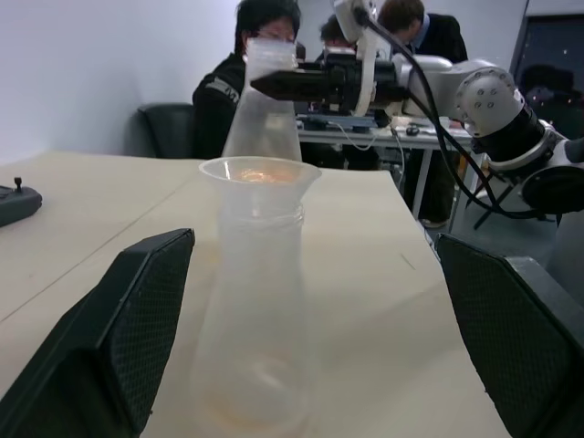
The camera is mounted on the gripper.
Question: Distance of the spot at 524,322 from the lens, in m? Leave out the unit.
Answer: 0.066

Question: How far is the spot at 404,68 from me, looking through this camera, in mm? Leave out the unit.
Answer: 334

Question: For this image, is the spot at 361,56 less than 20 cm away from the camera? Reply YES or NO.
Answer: NO

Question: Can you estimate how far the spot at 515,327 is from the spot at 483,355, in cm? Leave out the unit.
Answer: 1.3

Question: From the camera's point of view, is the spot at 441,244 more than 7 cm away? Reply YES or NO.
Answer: YES

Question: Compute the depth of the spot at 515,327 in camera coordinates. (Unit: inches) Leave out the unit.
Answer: 2.7

